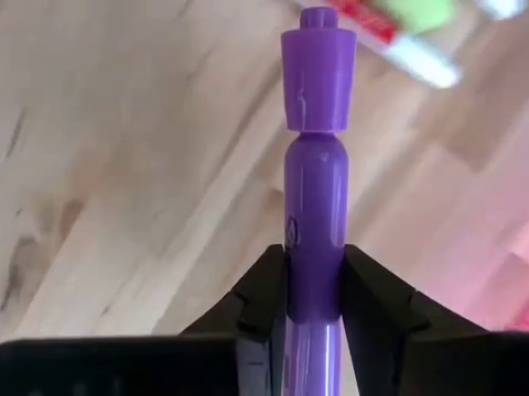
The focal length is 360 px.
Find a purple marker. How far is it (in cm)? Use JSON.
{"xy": [320, 44], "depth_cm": 8.4}
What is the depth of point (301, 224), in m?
0.090
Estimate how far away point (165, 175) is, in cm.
12.5
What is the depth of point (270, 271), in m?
0.086
